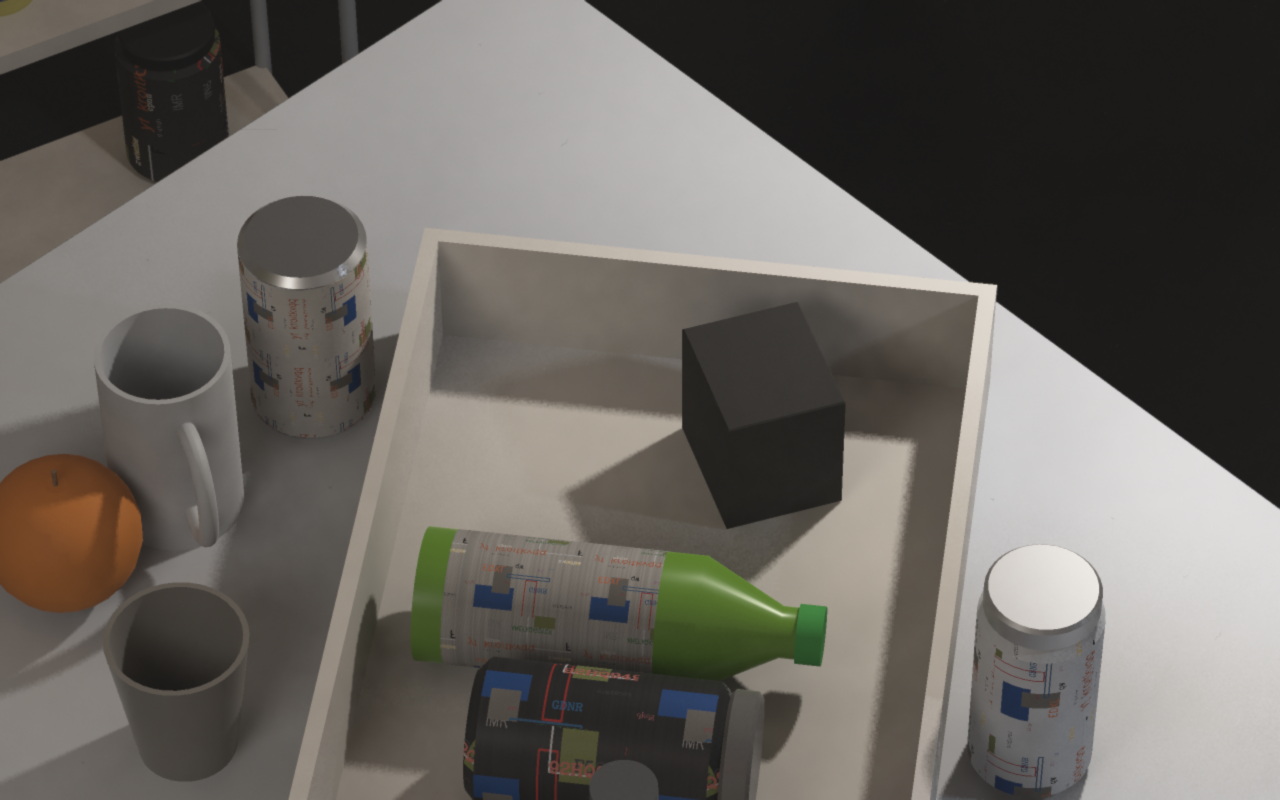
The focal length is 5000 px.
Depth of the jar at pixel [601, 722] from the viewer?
2.39 m
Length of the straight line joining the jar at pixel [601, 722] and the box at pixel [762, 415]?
0.21 m
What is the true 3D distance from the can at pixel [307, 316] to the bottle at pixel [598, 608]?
0.22 m
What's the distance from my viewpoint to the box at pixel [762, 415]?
2.52 m
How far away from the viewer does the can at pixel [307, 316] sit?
2.54 m
